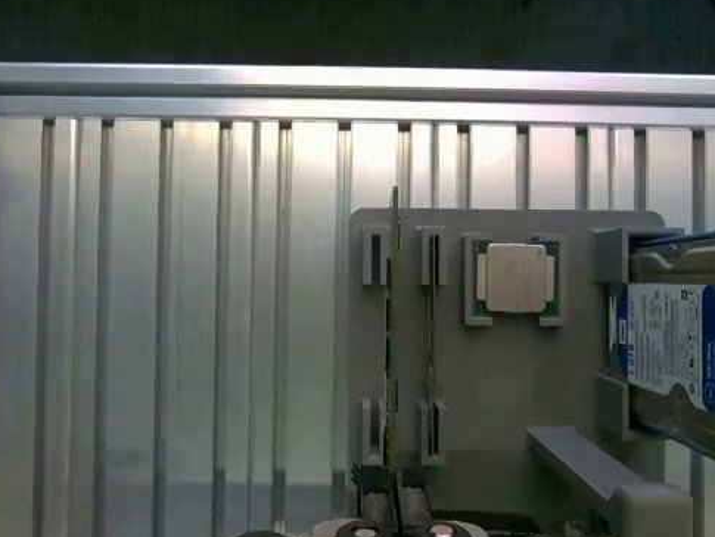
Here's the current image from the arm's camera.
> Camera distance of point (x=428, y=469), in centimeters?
37.3cm.
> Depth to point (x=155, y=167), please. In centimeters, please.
38.8cm.
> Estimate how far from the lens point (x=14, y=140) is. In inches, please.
15.3in.
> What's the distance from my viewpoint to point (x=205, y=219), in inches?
15.3in.
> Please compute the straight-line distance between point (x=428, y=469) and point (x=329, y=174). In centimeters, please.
20.3cm.
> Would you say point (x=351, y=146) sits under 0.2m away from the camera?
No.
